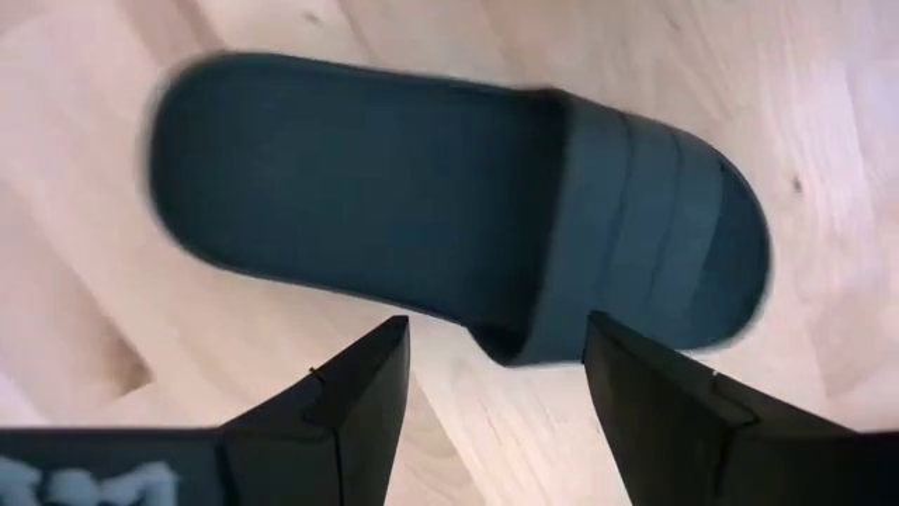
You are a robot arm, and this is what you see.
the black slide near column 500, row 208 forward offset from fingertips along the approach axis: 0.082 m
